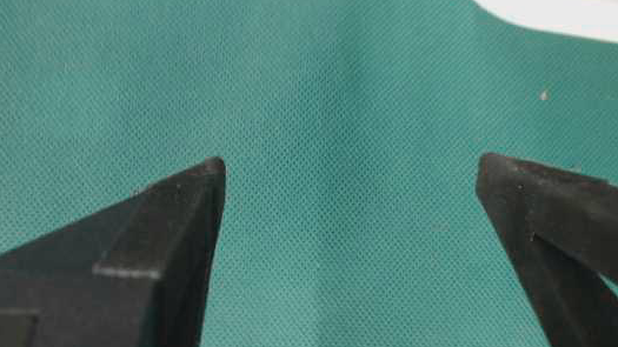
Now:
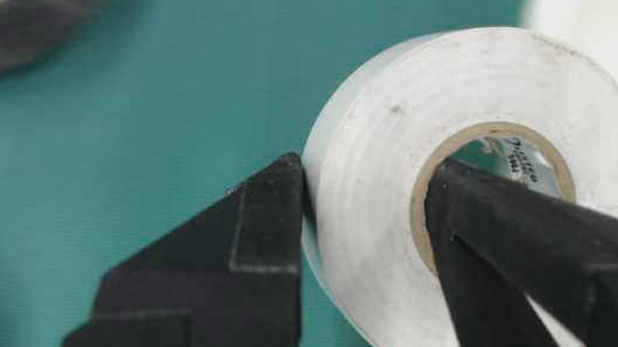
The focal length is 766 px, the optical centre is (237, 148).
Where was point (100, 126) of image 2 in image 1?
out of view
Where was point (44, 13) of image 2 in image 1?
out of view
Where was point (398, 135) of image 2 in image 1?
out of view
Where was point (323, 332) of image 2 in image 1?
out of view
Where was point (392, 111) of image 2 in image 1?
out of view
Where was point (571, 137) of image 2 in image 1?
out of view
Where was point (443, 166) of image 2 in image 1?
moved
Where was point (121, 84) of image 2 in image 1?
out of view
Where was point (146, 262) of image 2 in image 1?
on the gripper
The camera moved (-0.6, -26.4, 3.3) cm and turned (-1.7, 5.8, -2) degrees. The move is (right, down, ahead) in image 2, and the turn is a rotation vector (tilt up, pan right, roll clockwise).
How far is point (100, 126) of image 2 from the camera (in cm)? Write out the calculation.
In image 1: out of view, so can't triangulate
Estimated depth ~ 20.8 cm
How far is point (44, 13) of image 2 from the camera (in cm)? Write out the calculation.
In image 1: out of view, so can't triangulate
Estimated depth ~ 18.8 cm
